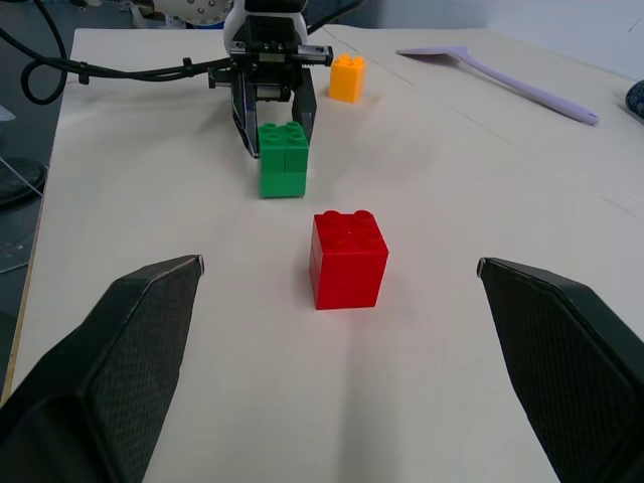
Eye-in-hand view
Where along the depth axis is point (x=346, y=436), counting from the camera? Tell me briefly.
Along the camera's viewing axis, point (x=346, y=436) is 5.9 inches out.
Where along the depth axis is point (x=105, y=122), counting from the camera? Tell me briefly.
Along the camera's viewing axis, point (x=105, y=122) is 13.2 inches out.
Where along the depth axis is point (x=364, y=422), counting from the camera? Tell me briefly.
Along the camera's viewing axis, point (x=364, y=422) is 6.1 inches out.
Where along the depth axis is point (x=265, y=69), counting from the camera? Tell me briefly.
Along the camera's viewing axis, point (x=265, y=69) is 12.0 inches out.
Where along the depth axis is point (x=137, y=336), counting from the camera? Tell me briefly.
Along the camera's viewing axis, point (x=137, y=336) is 2.6 inches out.
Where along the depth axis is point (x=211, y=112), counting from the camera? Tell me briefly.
Along the camera's viewing axis, point (x=211, y=112) is 14.4 inches out.
